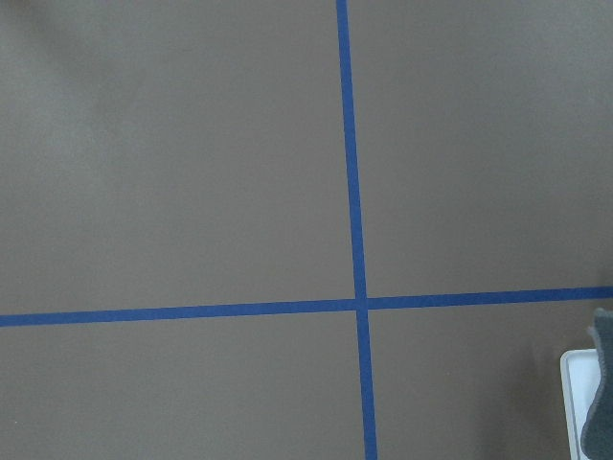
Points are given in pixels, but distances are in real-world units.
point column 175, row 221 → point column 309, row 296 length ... 13.9 cm
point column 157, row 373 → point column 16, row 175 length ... 23.0 cm
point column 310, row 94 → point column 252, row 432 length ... 30.4 cm
